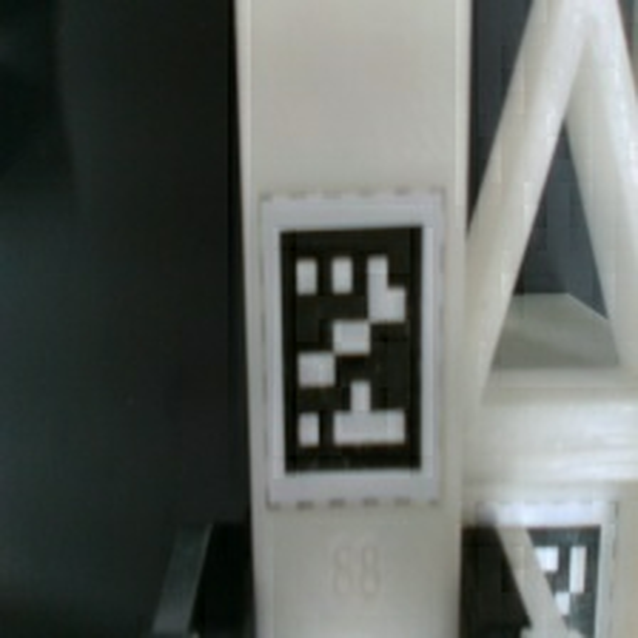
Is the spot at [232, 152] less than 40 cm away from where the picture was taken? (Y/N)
Y
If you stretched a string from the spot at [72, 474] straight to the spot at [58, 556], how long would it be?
2.4 cm
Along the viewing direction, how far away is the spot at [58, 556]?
19.9 cm
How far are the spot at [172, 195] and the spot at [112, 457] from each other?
6.9 cm
